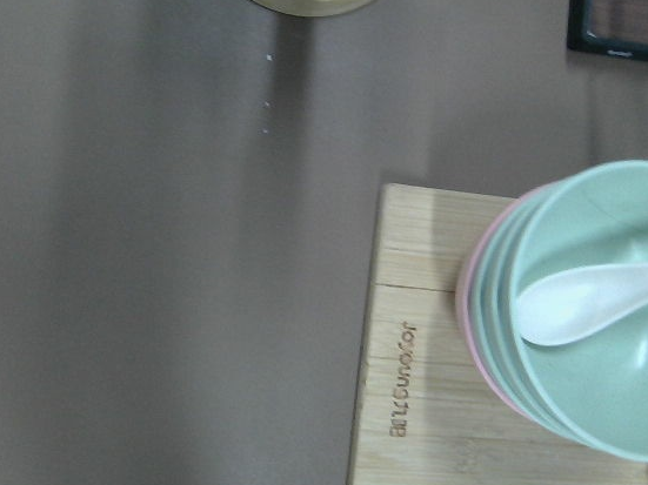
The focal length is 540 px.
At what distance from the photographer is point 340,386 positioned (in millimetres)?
342

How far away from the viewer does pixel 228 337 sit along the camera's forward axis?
334mm

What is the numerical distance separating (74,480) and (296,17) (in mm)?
315

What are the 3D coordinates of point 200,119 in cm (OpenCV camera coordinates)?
(-7.7, -7.7, 33.7)

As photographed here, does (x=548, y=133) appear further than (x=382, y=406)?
Yes

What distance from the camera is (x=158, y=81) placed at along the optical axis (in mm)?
335

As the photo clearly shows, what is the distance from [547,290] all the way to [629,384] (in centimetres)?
6.8

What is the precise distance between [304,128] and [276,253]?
0.08m

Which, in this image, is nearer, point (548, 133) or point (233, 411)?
point (233, 411)

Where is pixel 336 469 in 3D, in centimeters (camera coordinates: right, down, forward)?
(0.8, 14.2, 33.9)

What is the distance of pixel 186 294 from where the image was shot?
33.2 cm

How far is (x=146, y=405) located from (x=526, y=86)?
31.8 centimetres

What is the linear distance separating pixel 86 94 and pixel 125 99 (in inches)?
0.91

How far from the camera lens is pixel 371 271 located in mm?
343

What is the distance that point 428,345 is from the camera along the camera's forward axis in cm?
33.8

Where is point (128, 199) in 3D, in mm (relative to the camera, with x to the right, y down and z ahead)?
(-119, -27, 330)

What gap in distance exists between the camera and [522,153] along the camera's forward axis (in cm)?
36.3

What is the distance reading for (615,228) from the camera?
297 mm

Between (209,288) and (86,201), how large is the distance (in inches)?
3.58

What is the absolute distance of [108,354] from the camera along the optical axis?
1.067 feet

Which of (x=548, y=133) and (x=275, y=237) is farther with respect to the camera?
(x=548, y=133)
